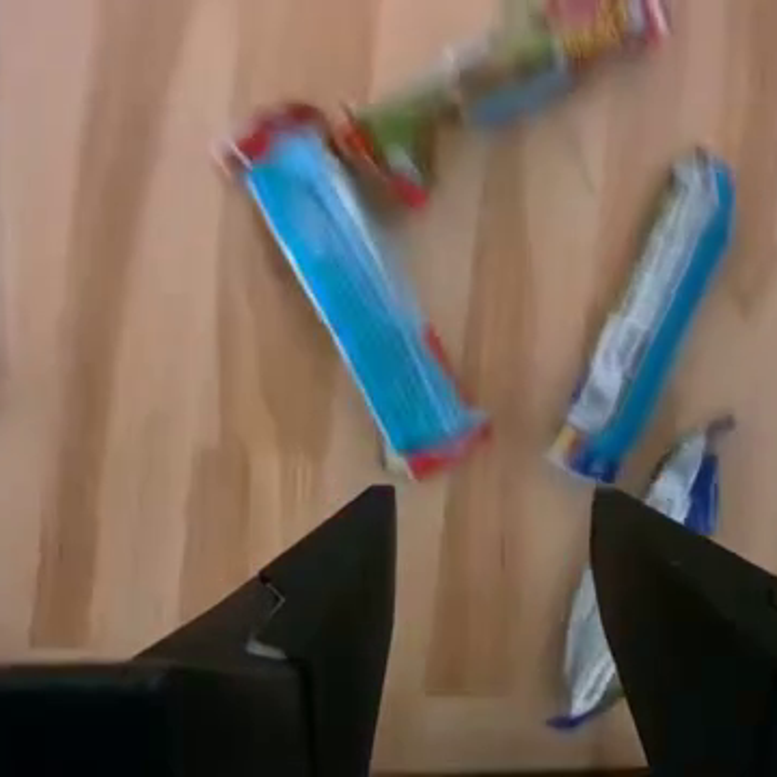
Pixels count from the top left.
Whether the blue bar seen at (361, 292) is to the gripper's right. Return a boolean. false
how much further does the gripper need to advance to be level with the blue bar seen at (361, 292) That'd be 12.2 cm.
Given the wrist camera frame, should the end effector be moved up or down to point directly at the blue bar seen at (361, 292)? The answer is up.
